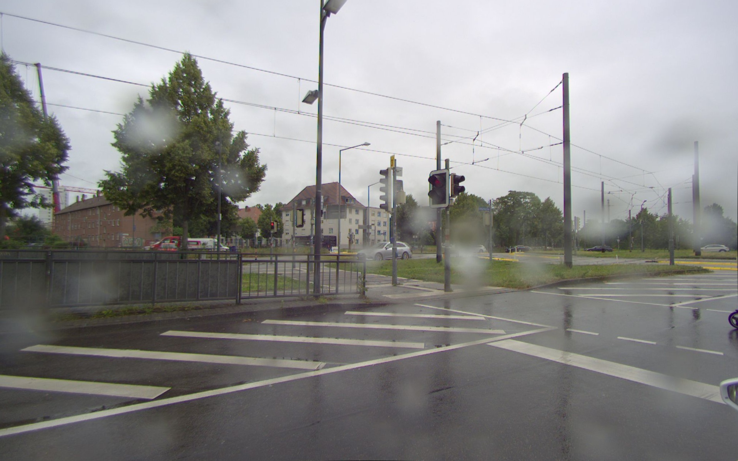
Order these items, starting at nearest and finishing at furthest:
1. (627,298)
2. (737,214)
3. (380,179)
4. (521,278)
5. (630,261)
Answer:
1. (627,298)
2. (521,278)
3. (380,179)
4. (630,261)
5. (737,214)

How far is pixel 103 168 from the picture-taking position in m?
26.1

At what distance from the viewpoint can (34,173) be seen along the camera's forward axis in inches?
900

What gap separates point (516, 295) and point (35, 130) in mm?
28674

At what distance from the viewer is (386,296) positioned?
8.42m

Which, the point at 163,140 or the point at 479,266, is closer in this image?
the point at 479,266

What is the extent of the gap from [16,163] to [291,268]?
18718 millimetres

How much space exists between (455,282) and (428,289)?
6.19 feet

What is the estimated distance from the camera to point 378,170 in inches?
495

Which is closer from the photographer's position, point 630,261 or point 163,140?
point 630,261

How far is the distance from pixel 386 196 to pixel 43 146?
22969 millimetres

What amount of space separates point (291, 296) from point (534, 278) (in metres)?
7.36

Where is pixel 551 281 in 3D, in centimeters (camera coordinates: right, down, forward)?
(539, 138, 1134)

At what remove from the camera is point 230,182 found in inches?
1240

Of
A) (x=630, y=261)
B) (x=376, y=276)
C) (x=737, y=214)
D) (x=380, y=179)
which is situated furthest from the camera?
(x=737, y=214)

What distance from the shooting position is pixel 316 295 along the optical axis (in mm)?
7982

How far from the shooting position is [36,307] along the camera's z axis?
229 inches

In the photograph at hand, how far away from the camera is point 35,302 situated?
5752mm

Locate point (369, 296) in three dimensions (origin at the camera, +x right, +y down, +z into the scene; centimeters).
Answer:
(-5, 137, 861)

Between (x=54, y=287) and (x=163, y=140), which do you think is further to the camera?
(x=163, y=140)

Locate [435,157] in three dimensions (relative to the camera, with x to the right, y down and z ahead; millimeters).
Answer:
(4016, -4606, 23992)

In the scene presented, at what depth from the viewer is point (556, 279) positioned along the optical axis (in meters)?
11.5

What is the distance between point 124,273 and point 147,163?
24.7 meters
